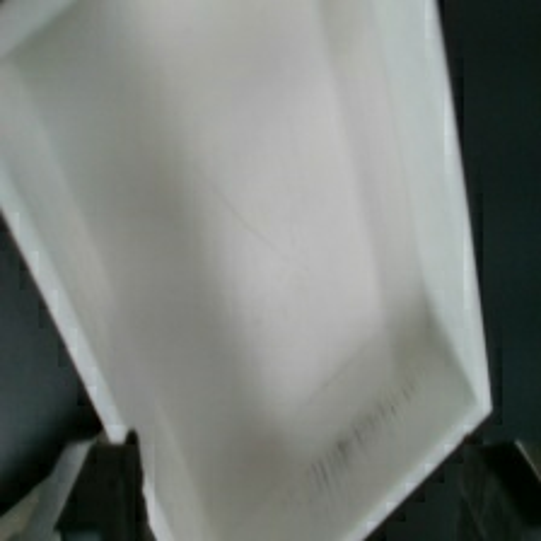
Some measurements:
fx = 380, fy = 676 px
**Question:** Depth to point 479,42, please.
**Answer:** Somewhere near 0.234 m.

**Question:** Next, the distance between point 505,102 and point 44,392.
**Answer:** Straight line: 0.294 m.

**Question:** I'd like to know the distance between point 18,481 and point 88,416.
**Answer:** The distance is about 0.044 m.

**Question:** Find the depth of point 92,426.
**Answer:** The camera is 0.219 m from point 92,426.

